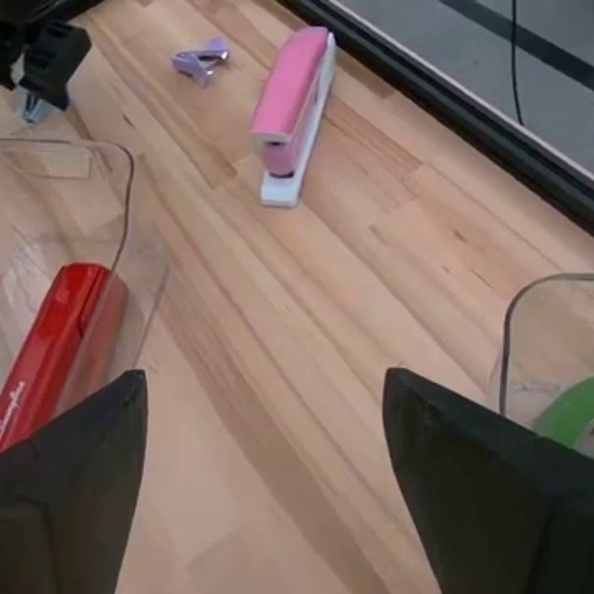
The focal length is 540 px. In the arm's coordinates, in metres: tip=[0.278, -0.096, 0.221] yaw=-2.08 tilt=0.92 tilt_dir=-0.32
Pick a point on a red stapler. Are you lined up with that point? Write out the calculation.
Red stapler: at (83, 306)
Where the gripper would land if lowered straight down: (331, 537)
Gap right in the image ≈ -0.148 m
Gap up in the image ≈ 0.141 m
Image right, in the arm's axes = (cos(yaw), sin(yaw)) = (cos(-2.08), sin(-2.08)) = (-0.487, -0.873)
Image up, in the arm's axes = (-sin(yaw), cos(yaw)) = (0.873, -0.487)
Move = gap right × image right + gap up × image up = -0.148 × (-0.487, -0.873) + 0.141 × (0.873, -0.487) = (0.195, 0.061) m
Goal = tip + move = (0.278, -0.096) + (0.195, 0.061) = (0.473, -0.035) m
Distance to move = √(0.195² + 0.061²) = 0.204 m
Lined up (within 0.02 m)? 0.204 ≥ 0.02, so no
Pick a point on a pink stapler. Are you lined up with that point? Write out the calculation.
Pink stapler: at (287, 113)
Where the gripper would land if lowered straight down: (331, 537)
Gap right in the image ≈ 0.000 m
Gap up in the image ≈ 0.262 m
Image right, in the arm's axes = (cos(yaw), sin(yaw)) = (cos(-2.08), sin(-2.08)) = (-0.487, -0.873)
Image up, in the arm's axes = (-sin(yaw), cos(yaw)) = (0.873, -0.487)
Move = gap right × image right + gap up × image up = 0.000 × (-0.487, -0.873) + 0.262 × (0.873, -0.487) = (0.229, -0.128) m
Goal = tip + move = (0.278, -0.096) + (0.229, -0.128) = (0.507, -0.224) m
Distance to move = √(0.229² + (-0.128)²) = 0.262 m
Lined up (within 0.02 m)? 0.262 ≥ 0.02, so no
